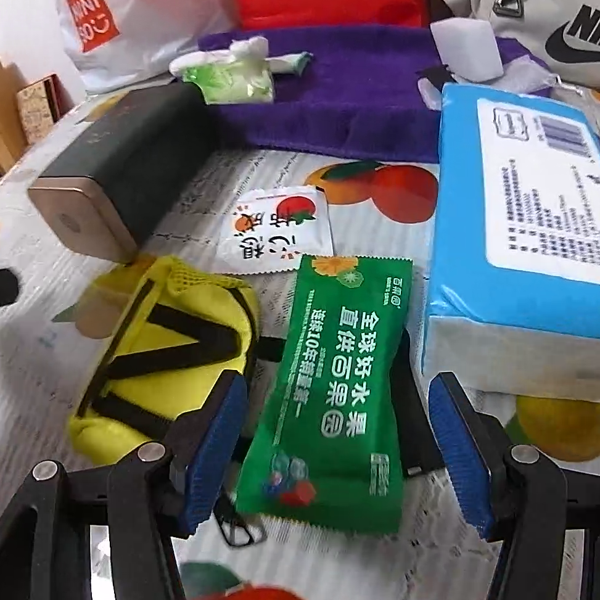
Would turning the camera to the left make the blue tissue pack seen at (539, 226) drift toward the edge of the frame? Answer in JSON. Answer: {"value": "yes"}
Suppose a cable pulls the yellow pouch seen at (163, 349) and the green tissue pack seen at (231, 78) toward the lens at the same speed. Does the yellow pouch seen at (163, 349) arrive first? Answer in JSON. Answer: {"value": "yes"}
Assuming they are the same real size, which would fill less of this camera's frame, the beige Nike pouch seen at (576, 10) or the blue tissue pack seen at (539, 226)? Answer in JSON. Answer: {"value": "the beige Nike pouch"}
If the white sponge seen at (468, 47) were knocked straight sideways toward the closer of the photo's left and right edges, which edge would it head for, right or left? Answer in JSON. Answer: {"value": "right"}
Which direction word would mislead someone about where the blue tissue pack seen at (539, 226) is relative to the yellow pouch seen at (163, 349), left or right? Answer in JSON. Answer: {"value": "left"}
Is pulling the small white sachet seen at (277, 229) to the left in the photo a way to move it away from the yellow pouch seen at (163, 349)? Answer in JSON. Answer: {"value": "no"}
